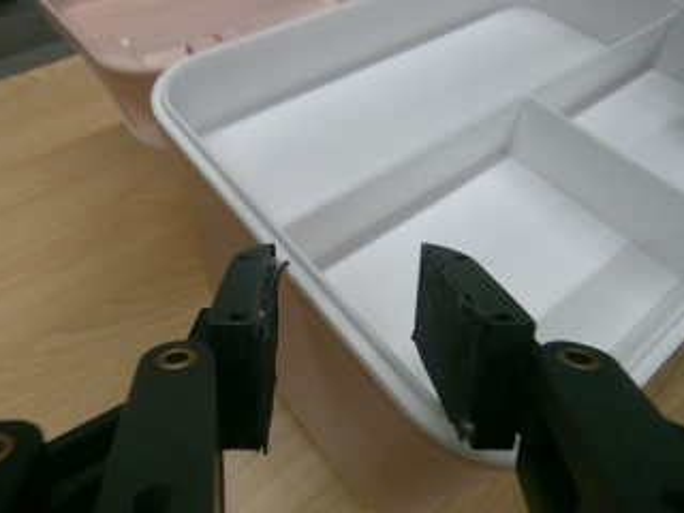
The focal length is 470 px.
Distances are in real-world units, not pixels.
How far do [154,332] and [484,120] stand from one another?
183 millimetres

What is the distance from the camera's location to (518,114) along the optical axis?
0.588 feet

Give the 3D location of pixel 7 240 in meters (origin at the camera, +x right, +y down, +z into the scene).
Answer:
(-0.197, -0.009, 0.255)

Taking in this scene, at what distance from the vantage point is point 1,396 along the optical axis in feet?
0.673

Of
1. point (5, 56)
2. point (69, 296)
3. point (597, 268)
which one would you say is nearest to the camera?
point (597, 268)

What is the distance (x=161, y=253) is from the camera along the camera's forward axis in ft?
0.859

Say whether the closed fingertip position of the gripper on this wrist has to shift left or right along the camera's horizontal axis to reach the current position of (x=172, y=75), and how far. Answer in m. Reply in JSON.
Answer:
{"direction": "left", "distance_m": 0.055}

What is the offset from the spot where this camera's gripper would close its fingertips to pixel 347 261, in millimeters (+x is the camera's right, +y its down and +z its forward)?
(2, -6, 38)

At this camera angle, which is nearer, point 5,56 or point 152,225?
point 152,225

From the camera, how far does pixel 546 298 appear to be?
0.146 meters

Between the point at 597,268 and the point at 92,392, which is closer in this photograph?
the point at 597,268

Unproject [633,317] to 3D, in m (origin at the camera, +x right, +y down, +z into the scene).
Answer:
(0.083, 0.017, 0.140)

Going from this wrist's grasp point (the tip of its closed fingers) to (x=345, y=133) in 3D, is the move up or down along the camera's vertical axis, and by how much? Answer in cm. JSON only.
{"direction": "up", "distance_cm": 5.6}

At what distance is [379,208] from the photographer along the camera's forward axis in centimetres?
16.4

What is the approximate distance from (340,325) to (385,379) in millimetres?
13

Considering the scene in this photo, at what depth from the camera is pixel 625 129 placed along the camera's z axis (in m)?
0.203

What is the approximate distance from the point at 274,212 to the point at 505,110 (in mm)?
93

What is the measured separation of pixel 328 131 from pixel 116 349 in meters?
0.151

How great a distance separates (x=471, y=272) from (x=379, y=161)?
0.101m

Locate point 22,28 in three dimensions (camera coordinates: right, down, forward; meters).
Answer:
(-1.010, -0.722, 1.370)

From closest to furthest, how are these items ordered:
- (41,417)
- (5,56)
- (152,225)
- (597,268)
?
(597,268) < (41,417) < (152,225) < (5,56)

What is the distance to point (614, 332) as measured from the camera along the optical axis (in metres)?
0.136

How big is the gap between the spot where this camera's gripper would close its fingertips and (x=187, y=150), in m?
0.056

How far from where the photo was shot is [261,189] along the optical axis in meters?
0.162

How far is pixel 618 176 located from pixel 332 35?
0.387 ft

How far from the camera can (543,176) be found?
182 mm
